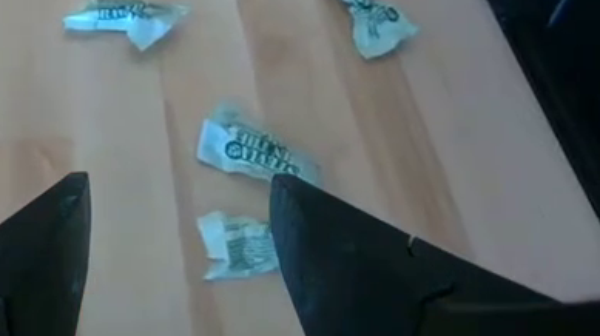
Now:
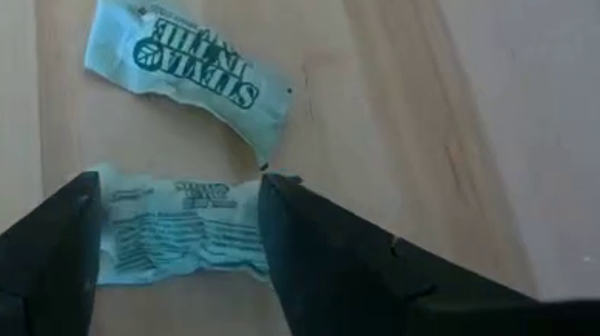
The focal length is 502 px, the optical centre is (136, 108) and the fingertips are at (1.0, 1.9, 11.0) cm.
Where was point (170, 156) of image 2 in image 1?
[249, 207]
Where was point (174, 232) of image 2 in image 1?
[260, 247]
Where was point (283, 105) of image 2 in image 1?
[315, 177]
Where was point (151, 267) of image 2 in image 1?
[248, 267]
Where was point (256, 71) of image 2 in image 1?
[297, 158]
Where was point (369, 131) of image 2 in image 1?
[371, 190]
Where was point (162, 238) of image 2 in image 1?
[253, 250]
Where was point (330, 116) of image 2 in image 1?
[345, 181]
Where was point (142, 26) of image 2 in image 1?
[229, 134]
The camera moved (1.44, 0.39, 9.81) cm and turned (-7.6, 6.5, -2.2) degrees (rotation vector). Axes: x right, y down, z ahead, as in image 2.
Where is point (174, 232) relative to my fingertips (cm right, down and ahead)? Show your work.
In image 1: (260, 247)
Lens distortion: too large to triangulate
Estimated depth: about 10.7 cm
Right of the camera = (x - centre x) * depth / focal length = (174 - 136) * 10.7 / 502 = 0.8 cm
Down from the camera = (y - centre y) * depth / focal length = (232 - 108) * 10.7 / 502 = 2.6 cm
Offset = (right, down, depth) - fingertips = (0.8, 2.6, 10.7) - (1.0, 1.9, 11.0) = (-0.2, 0.7, -0.3) cm
Would closing now pinch that exact spot? yes
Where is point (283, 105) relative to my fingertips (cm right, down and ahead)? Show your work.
In image 1: (315, 177)
Lens distortion: small
Corrected for the turn = (315, 177) rotated by (7.6, -6.5, 2.2) degrees = (250, 114)
Shift in x = 250 - 283 = -33 px
Pixels from centre = 250 - 136 = 114 px
Depth = (focal length * move right - pixels from centre * move ahead) / shift = (502 * 1.44 - 114 * 9.81) / (-33) = (722.88 - 1118.34) / (-33) = -395.46 / (-33) = 12.0 cm
Right of the camera = (x - centre x) * depth / focal length = (283 - 136) * 12.0 / 502 = 3.5 cm
Down from the camera = (y - centre y) * depth / focal length = (105 - 108) * 12.0 / 502 = -0.1 cm
Offset = (right, down, depth) - fingertips = (3.5, -0.1, 12.0) - (1.0, 1.9, 11.0) = (2.5, -2.0, 1.0) cm
Would closing now pinch that exact spot? no
